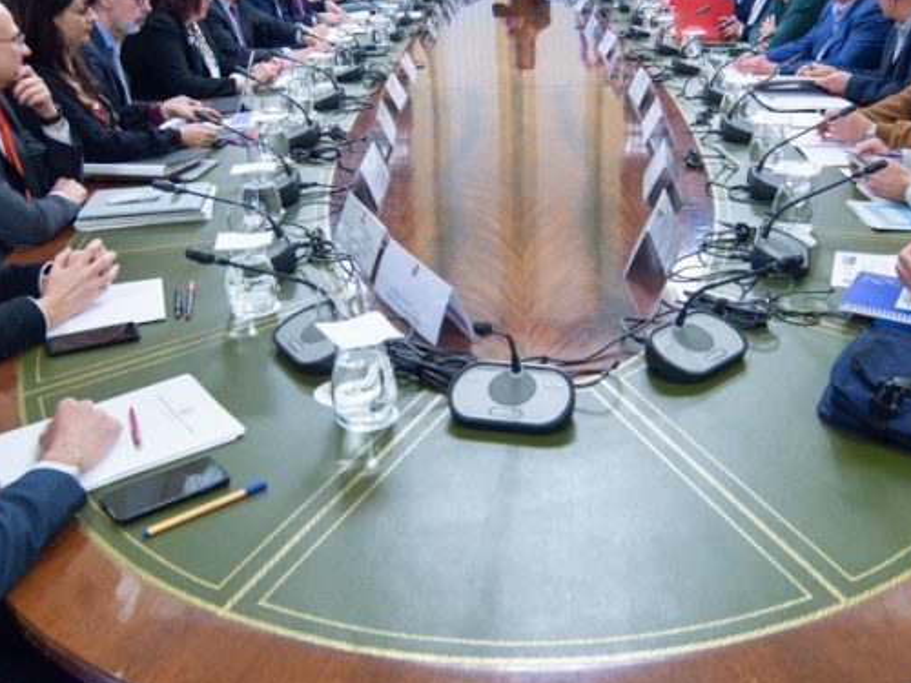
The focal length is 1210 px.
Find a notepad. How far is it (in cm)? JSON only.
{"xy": [157, 419], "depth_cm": 163.2}
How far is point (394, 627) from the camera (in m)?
1.290
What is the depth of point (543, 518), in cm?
143.8
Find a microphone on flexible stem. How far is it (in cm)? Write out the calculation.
Location: (296, 323)
Opposite edges: (188, 248), (336, 361)
Span in the image = √((336 − 188)² + (361 − 248)²) = 186 px
Real span ≈ 27.4 cm
Distance = focal length × real span / span in the image = 1210 × 27.4 / 186 = 178.2 cm
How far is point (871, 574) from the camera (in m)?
1.354
